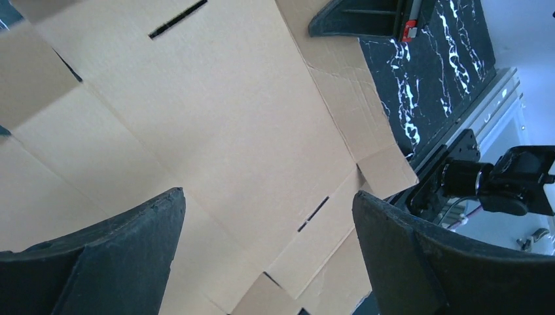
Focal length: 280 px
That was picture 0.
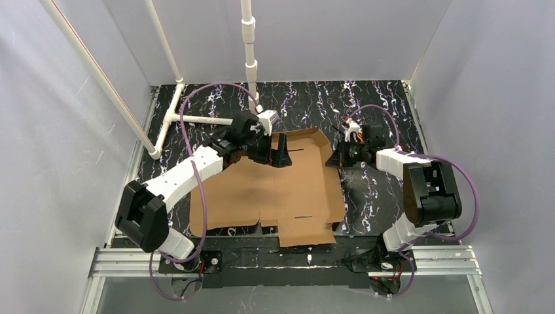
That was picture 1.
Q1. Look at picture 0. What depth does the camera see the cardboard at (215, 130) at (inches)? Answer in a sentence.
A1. It's about 11.3 inches away.

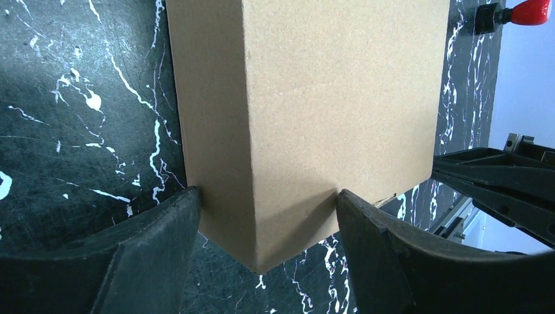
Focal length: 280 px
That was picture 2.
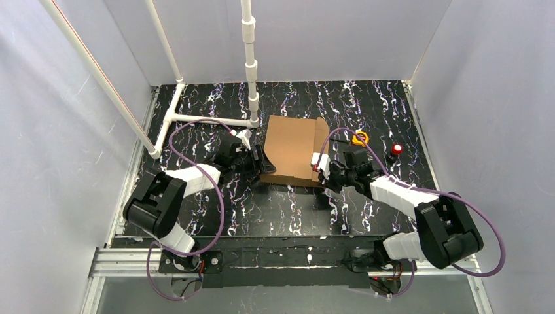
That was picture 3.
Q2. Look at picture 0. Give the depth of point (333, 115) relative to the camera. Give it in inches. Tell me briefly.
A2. Close to 14.0 inches.

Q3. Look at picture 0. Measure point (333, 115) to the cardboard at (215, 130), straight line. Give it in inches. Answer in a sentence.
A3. They're about 6.0 inches apart.

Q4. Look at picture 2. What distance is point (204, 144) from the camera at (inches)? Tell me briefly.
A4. 5.3 inches, roughly.

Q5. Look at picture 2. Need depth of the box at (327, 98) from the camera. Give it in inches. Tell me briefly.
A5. Estimated at 5.3 inches.

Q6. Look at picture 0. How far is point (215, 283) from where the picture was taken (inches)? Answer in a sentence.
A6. That's 11.8 inches.

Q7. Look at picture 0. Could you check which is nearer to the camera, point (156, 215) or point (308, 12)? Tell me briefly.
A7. Point (156, 215), it seems.

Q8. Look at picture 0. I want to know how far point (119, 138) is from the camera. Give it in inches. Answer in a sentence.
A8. The depth is 9.7 inches.

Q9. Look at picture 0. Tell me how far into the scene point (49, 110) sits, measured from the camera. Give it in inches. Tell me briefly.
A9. Maybe 8.7 inches.

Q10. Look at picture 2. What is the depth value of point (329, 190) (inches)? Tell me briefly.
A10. 5.8 inches from the camera.

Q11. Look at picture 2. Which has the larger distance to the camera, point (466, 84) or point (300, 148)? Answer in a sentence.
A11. Point (466, 84) lies farther out.

